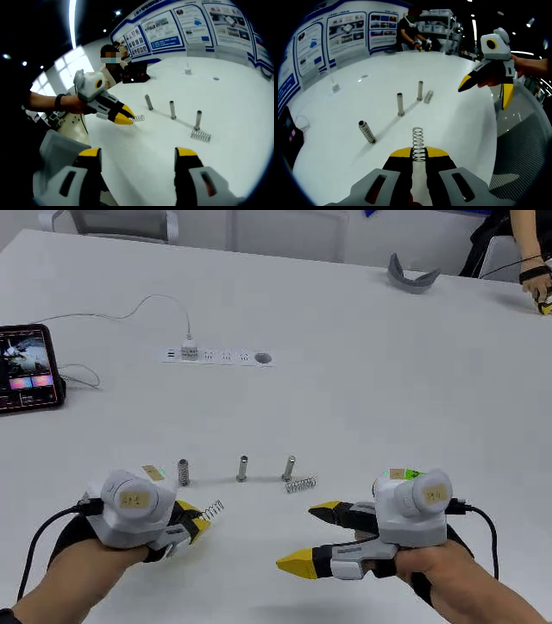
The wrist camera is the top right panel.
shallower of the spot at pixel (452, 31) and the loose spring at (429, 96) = the loose spring at (429, 96)
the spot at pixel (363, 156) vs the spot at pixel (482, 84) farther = the spot at pixel (482, 84)
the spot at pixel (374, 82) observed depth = 34.8 centimetres
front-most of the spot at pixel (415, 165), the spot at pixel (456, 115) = the spot at pixel (415, 165)
